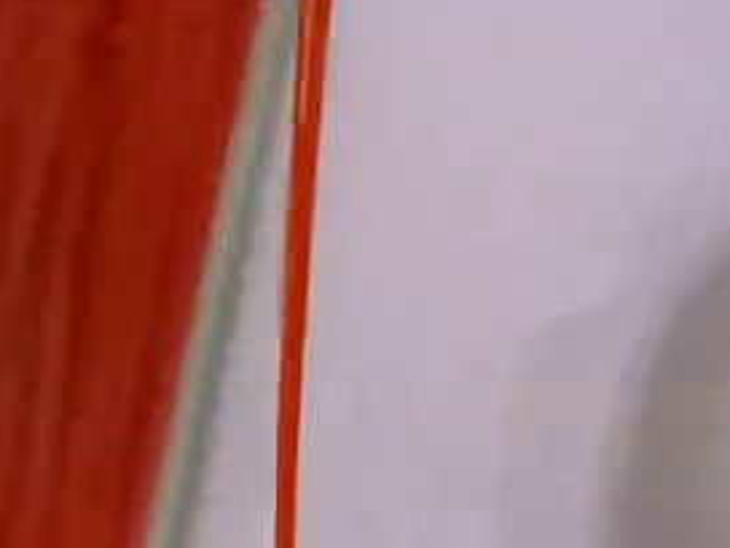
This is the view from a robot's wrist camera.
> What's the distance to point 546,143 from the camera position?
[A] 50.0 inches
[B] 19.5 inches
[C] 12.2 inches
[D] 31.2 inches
[C] 12.2 inches
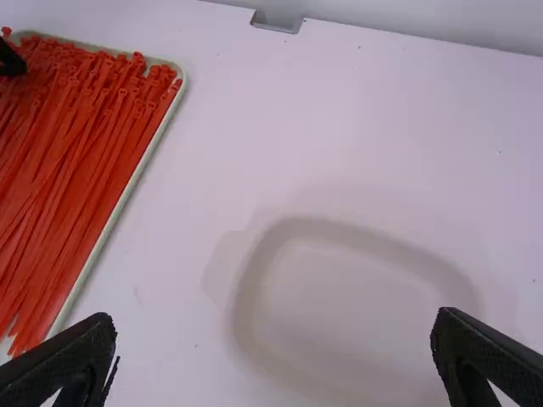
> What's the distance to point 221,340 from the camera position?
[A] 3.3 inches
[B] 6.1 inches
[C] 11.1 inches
[C] 11.1 inches
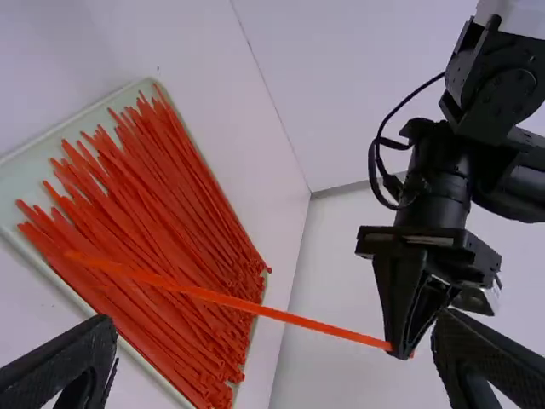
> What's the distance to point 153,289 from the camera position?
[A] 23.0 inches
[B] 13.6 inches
[B] 13.6 inches
